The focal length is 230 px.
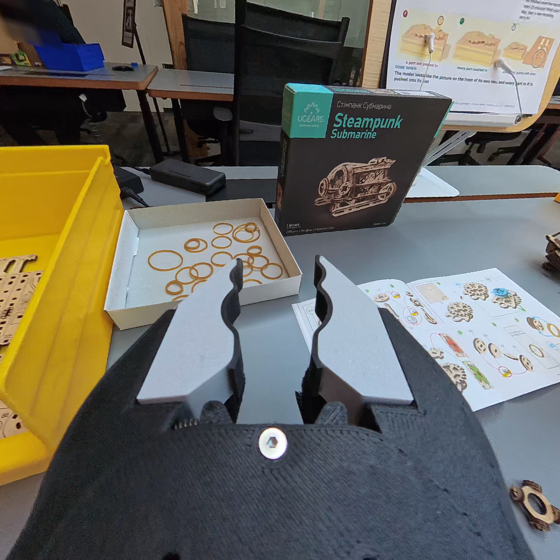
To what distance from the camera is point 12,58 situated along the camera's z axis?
3.969 feet

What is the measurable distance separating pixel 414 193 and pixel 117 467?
0.569 m

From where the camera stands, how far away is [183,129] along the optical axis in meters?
1.640

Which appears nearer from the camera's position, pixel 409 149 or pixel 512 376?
pixel 512 376

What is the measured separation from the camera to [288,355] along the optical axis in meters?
0.221

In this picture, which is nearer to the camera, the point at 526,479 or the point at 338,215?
the point at 526,479

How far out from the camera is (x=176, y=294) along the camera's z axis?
10.19 inches

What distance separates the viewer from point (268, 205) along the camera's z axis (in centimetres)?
41.9

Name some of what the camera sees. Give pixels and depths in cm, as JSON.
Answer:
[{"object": "dark model box", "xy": [357, 163], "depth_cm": 29.1}, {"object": "yellow bin", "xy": [75, 272], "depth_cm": 16.7}, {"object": "partly built wooden model", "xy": [553, 251], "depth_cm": 32.3}, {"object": "black power adapter", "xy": [187, 178], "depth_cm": 40.6}, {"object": "open instruction booklet", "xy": [472, 330], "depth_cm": 25.0}]

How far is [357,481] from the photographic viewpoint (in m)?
0.045

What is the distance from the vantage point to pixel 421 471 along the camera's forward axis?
0.046 metres

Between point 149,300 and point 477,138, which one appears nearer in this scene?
point 149,300

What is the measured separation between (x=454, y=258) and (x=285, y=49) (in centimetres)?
110.1

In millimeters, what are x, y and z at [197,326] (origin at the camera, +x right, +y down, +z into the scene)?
(-30, 17, 85)

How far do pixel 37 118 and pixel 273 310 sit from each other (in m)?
2.076

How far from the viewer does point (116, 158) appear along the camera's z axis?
2.261m

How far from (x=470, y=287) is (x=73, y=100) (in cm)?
180.0

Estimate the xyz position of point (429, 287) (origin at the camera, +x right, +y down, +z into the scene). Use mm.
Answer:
(185, 10, 292)
